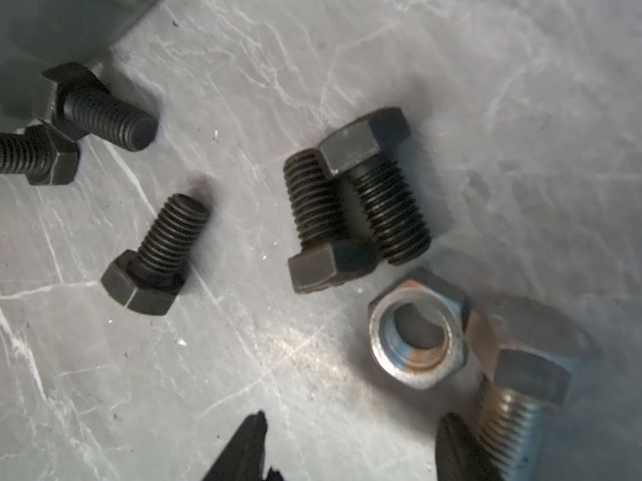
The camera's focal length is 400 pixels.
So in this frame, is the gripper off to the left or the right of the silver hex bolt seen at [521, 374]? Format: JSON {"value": "left"}
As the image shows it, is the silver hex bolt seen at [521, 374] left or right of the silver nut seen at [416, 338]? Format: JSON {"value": "right"}
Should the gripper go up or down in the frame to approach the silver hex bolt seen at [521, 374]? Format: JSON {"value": "up"}
